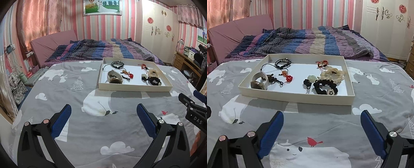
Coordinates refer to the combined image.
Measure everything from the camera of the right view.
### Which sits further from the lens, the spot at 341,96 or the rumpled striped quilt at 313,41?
The rumpled striped quilt at 313,41, I'd say.

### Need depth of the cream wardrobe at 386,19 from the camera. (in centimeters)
I'd say 169.9 centimeters.

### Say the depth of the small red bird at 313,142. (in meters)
Estimated at 0.197 meters.

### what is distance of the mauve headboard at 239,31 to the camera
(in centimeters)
About 151.1 centimeters from the camera.

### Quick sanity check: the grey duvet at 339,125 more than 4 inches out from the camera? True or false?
true

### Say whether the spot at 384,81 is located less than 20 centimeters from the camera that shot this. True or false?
false

